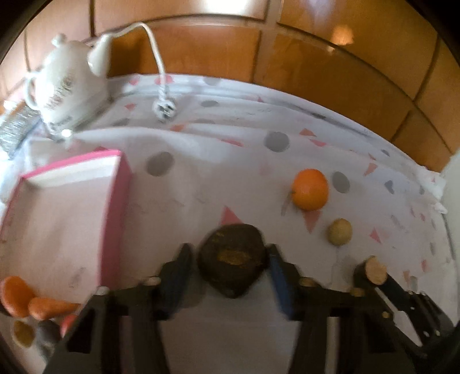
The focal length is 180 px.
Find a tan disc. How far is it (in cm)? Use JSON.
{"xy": [373, 265], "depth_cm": 11.7}
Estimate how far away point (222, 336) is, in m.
0.094
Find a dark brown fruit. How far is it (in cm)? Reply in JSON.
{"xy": [232, 256], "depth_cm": 10.5}
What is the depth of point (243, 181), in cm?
17.1
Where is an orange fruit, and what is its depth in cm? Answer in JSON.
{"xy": [310, 187], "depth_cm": 14.5}
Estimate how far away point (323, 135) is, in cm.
25.3
